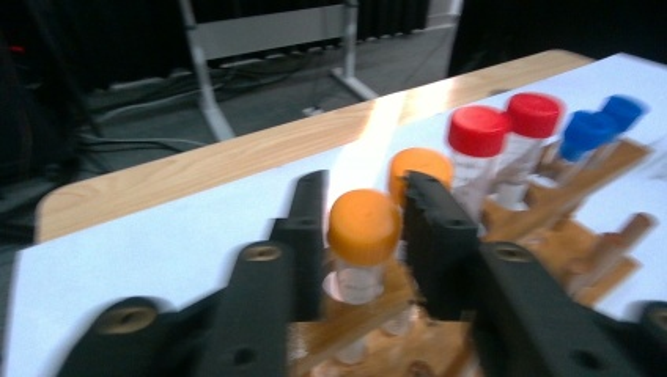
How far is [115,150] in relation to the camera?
139.9 cm

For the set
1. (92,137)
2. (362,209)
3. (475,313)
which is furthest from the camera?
(92,137)

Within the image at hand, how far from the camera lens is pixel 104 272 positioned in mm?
226

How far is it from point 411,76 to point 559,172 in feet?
6.351

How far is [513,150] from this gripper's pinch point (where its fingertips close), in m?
0.075

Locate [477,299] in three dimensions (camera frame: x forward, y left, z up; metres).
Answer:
(0.068, -0.029, -0.022)

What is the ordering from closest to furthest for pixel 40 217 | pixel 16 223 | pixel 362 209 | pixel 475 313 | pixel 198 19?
pixel 475 313
pixel 362 209
pixel 40 217
pixel 16 223
pixel 198 19

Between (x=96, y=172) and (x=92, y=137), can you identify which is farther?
(x=92, y=137)

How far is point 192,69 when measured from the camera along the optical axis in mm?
1919

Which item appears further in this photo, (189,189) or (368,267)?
(189,189)

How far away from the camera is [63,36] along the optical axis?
1.546 m

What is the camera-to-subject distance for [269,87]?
1.841 meters

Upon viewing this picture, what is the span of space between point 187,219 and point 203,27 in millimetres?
1405

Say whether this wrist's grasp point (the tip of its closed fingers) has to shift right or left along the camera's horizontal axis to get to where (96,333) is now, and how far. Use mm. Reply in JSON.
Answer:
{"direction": "left", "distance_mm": 47}

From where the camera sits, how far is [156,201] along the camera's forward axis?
30.6cm

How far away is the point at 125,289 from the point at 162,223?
5.8cm

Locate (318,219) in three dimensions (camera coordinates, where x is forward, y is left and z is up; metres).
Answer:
(0.081, 0.004, -0.007)

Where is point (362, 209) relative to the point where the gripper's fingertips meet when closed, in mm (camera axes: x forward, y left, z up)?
(-18, 1, 2)

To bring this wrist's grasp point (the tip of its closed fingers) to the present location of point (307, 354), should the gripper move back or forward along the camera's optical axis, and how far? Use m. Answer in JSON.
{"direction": "back", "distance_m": 0.019}

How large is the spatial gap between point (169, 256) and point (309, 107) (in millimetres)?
1510

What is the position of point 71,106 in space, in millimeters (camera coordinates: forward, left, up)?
(1212, 937, 299)

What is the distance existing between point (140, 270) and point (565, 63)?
26.48 inches

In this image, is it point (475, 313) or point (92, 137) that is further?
point (92, 137)

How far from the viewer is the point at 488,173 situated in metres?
0.130

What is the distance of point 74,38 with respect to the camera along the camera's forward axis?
157.1 cm

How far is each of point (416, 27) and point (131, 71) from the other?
6.117 feet

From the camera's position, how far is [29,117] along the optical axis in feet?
3.383
